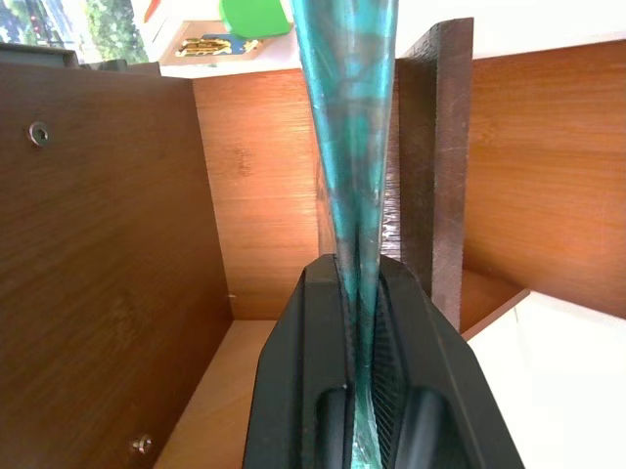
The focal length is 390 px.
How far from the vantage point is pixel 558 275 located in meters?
0.29

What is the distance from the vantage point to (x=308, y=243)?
0.34 meters

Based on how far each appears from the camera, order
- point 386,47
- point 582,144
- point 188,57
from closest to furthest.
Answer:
point 386,47 < point 582,144 < point 188,57

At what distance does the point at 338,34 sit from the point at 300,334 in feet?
0.17

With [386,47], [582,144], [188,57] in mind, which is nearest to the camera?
[386,47]

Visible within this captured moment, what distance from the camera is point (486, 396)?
61 mm

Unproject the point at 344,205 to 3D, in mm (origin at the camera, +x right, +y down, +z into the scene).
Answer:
(6, -6, 70)

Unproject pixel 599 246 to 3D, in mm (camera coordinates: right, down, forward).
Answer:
(198, 7, 266)

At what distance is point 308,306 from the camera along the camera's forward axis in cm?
7.2

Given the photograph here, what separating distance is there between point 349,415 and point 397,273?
31mm

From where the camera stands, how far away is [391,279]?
3.09 inches

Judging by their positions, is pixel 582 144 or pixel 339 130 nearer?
pixel 339 130

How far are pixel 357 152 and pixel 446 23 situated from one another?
7.3 centimetres

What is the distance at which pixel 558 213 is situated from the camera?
0.915ft

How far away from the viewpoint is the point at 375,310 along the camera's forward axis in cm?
7.5

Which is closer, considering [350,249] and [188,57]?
[350,249]

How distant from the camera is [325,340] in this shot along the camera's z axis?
0.214ft

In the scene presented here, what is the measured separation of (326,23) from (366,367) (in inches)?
2.52

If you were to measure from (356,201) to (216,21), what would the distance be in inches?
16.12

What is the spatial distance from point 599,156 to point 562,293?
107mm

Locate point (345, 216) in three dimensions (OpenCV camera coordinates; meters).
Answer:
(0.006, -0.004, 0.071)

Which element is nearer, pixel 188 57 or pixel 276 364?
pixel 276 364

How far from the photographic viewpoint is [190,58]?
1.586ft
